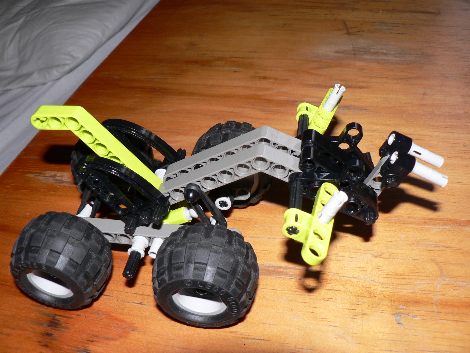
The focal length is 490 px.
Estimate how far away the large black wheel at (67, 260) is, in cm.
20.7
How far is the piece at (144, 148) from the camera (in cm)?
25.6
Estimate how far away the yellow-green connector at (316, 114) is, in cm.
22.1
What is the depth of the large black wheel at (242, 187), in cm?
25.3
